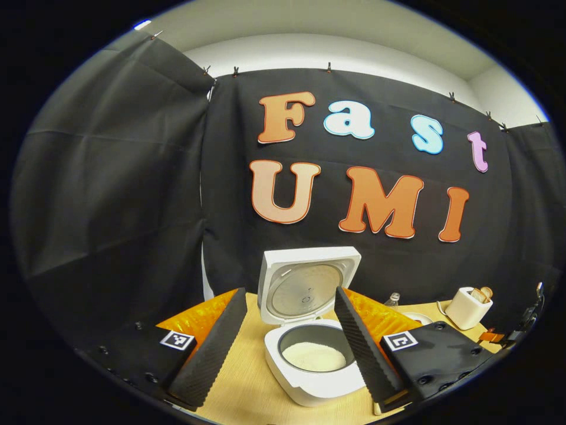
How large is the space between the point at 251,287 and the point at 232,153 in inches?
32.67

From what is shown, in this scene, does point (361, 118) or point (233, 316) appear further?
point (361, 118)

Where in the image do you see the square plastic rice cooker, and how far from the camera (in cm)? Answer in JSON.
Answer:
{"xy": [313, 355], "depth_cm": 37.5}

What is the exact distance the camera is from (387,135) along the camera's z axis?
697 millimetres

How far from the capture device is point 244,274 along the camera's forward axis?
3.310 ft

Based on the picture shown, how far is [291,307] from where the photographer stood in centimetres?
40.0

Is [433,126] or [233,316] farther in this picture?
[433,126]

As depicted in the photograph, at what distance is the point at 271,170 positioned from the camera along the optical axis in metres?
0.84

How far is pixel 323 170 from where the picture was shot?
30.61 inches

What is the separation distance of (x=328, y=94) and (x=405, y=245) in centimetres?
90.5

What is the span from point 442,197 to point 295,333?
88.0 centimetres

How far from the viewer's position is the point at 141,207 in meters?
0.56

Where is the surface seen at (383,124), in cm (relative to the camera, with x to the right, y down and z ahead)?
(45.9, -46.4, 69.6)

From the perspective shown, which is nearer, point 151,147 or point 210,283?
point 151,147

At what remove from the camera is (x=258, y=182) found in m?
0.87

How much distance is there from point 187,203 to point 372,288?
101.4cm

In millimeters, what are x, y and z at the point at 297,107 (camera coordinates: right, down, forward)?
(64, -575, 782)

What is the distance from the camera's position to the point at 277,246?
885 mm
